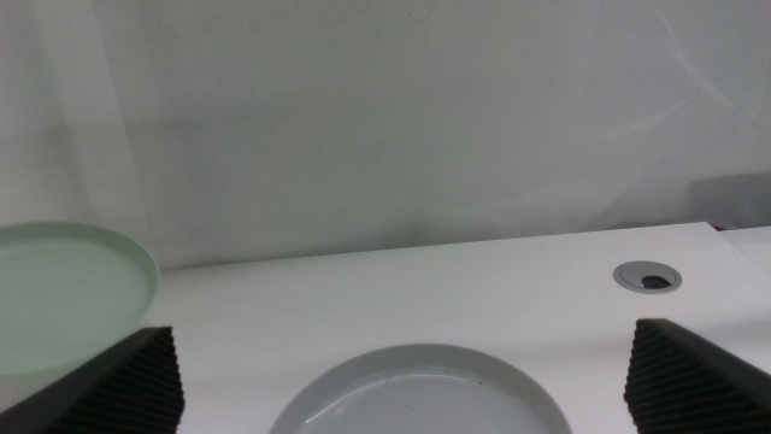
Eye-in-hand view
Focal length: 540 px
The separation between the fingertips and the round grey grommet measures 17.7in.
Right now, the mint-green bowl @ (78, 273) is 16.2in from the gripper tips.
